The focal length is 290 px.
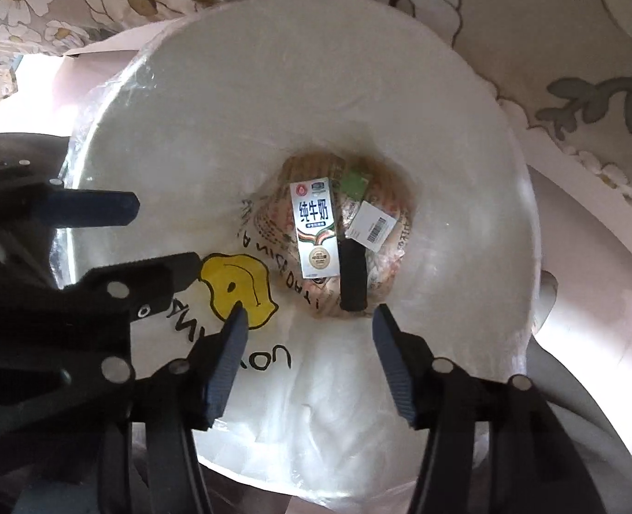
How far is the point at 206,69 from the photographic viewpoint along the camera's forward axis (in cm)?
11.5

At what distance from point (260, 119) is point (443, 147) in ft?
0.472

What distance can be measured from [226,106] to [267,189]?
160 mm

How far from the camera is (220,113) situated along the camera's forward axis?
0.163 meters

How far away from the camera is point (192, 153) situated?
7.06 inches

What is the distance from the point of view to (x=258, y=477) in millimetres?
129

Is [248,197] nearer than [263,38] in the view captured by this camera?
No

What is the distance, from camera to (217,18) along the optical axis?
0.082 metres

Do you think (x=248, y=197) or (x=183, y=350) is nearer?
(x=183, y=350)

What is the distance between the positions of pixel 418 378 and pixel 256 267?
0.838 feet

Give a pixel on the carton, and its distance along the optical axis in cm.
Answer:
[316,229], 33.4 cm

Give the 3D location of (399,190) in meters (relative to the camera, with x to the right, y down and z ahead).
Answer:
(0.086, -0.068, 0.278)

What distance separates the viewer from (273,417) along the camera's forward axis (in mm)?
177

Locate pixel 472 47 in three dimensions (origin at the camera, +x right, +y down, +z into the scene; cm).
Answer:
(5.4, -7.1, 6.6)

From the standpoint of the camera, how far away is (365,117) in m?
0.163

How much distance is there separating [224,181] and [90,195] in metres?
0.152

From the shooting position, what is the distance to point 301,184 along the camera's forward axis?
326 millimetres

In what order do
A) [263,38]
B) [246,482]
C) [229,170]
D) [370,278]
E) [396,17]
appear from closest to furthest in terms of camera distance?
[396,17], [263,38], [246,482], [229,170], [370,278]
